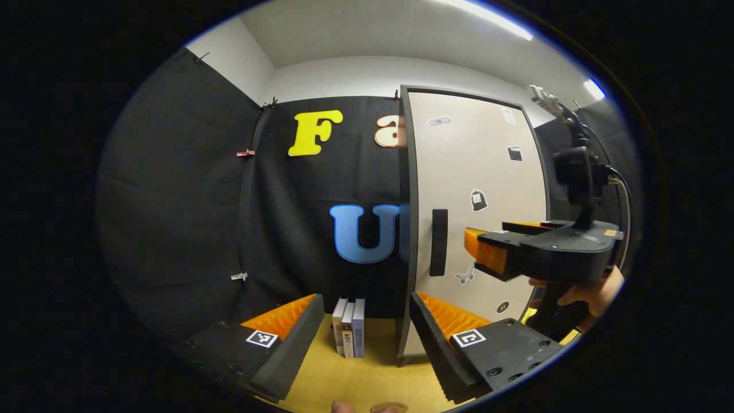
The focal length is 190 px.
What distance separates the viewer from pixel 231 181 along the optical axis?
71.4cm

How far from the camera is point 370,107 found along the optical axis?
879 mm

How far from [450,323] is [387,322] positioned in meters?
0.85

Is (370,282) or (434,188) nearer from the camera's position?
(434,188)

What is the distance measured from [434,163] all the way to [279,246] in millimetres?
808

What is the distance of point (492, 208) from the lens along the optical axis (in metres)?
0.33

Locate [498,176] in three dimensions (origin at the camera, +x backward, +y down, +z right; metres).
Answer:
(-0.331, -0.084, 0.303)

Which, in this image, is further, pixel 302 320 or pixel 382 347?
pixel 382 347

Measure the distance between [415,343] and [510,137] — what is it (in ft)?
2.15

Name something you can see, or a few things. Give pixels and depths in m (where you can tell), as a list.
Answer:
- round brown disc (389, 408)
- black vertical handle (438, 242): 0.320 m
- yellow table (355, 378)

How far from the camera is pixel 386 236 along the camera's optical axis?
78.7cm

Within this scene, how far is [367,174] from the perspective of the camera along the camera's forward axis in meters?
0.83

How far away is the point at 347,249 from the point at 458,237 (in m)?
0.55

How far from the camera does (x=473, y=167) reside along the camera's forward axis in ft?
1.12

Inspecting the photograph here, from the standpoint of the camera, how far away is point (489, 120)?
0.34 metres

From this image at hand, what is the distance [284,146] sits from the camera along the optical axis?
850 mm

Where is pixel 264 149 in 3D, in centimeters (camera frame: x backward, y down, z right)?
(-83.3, -36.2, -54.1)
